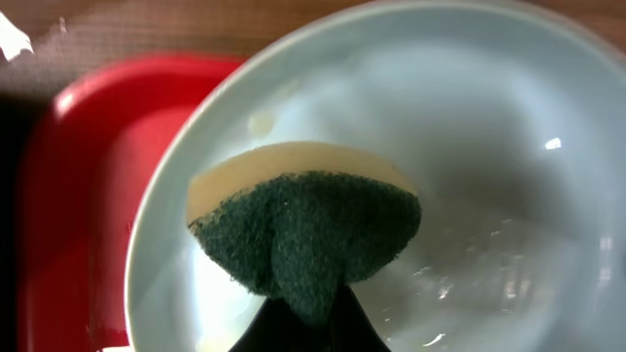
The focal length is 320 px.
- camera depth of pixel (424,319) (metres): 0.128
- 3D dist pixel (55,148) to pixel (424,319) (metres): 0.150
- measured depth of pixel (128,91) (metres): 0.106
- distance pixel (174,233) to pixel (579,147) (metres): 0.163
